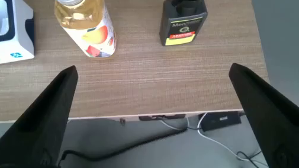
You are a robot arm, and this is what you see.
between the juice bottle at [81, 19] and the spot at pixel [87, 130] which is further from camera
(a) the juice bottle at [81, 19]
(b) the spot at pixel [87, 130]
Answer: b
The spot at pixel [25, 71] is how far from the camera?
(a) 9.4 centimeters
(b) 23.0 centimeters
(c) 36.0 centimeters
(d) 14.7 centimeters
Answer: c
From where this photo was taken, how far away is the spot at pixel [23, 58]?
(a) 18.3 centimeters
(b) 9.5 centimeters
(c) 35.4 centimeters
Answer: c
How far does the spot at pixel [105, 64] lie from the point of view of this shot?
(a) 36.7 centimeters
(b) 18.3 centimeters
Answer: a
Does the spot at pixel [185, 137] appear closer to the camera than the spot at pixel [144, 103] in this picture?
(a) Yes
(b) No
Answer: b
Camera distance of the spot at pixel [236, 77]?
(a) 41.3 centimeters
(b) 6.4 centimeters
(c) 11.9 centimeters
(d) 22.2 centimeters
Answer: c
Distance from the juice bottle at [81, 19] to the spot at pixel [87, 130]?
(a) 90.1 centimeters
(b) 48.8 centimeters
Answer: a
